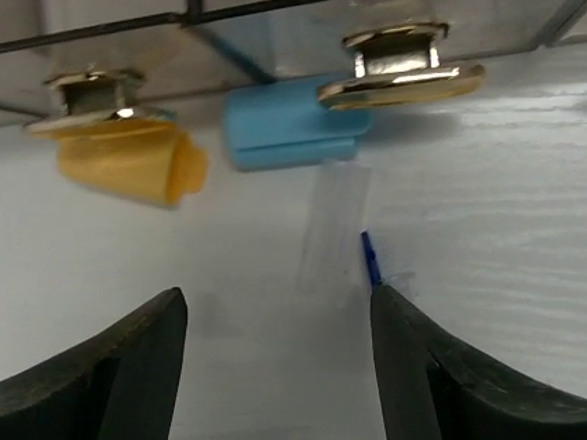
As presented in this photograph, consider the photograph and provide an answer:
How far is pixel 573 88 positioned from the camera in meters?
0.153

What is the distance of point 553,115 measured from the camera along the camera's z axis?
154mm

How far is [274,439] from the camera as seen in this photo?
17.5cm

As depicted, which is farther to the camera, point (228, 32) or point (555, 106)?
point (555, 106)

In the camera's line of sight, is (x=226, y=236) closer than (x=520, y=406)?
No

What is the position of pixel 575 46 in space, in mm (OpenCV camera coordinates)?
(79, -49, 152)

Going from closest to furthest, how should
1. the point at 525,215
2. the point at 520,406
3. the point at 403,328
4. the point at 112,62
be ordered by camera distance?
the point at 520,406 → the point at 403,328 → the point at 112,62 → the point at 525,215

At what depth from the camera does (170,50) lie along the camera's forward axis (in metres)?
0.130

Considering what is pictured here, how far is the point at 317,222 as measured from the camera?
17.0 cm

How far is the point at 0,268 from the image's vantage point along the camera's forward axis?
0.194 metres

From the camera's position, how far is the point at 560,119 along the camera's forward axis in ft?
0.505

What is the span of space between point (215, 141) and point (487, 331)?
10.2cm

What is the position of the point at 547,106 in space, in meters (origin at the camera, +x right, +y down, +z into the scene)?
(0.072, -0.032, 0.155)

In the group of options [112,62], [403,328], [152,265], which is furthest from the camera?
[152,265]

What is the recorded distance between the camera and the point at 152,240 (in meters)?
0.182

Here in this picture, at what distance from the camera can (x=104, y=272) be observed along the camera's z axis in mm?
186

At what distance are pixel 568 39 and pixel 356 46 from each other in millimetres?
62

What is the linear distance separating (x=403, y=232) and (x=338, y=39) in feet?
0.203

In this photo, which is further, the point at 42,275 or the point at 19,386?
the point at 42,275

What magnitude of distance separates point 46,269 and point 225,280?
0.217 feet

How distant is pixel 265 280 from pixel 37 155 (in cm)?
9.1

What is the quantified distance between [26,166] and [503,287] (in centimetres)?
16.3

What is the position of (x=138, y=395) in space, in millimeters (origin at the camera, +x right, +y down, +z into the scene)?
(-30, 34, 106)
